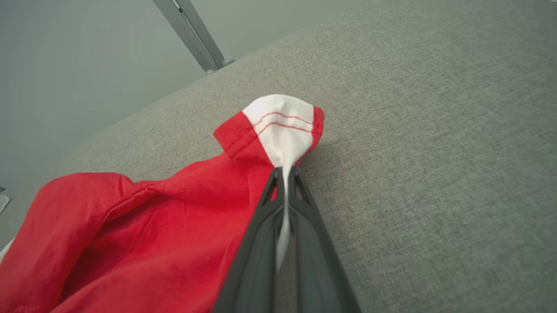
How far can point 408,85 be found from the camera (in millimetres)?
169

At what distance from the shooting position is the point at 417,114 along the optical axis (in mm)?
152

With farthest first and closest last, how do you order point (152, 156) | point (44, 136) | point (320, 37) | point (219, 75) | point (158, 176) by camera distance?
1. point (44, 136)
2. point (219, 75)
3. point (320, 37)
4. point (152, 156)
5. point (158, 176)

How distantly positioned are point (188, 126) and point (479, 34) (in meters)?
0.29

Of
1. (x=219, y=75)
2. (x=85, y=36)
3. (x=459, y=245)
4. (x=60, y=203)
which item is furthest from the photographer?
(x=85, y=36)

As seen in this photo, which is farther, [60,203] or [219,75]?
[219,75]

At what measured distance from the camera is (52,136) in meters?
0.66

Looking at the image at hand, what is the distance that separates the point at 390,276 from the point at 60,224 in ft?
0.65

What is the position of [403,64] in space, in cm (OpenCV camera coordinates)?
(10.8, -8.0, 18.5)

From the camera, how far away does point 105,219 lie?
5.40 inches

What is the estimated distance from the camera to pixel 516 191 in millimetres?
109

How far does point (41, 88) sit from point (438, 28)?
2.862ft

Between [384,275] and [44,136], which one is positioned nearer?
[384,275]

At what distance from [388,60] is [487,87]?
0.252ft

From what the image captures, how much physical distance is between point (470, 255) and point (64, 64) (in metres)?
0.82

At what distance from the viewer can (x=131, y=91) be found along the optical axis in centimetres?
61.2

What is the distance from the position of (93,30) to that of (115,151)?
1.396 ft

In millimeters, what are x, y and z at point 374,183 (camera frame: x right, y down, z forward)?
(60, 18, 135)

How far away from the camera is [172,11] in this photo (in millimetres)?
499

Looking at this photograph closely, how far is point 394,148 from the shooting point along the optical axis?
0.14 metres

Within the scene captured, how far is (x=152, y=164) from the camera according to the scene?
0.22 metres

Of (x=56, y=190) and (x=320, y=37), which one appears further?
(x=320, y=37)

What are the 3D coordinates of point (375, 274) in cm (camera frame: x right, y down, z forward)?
(5.0, 6.2, 11.0)
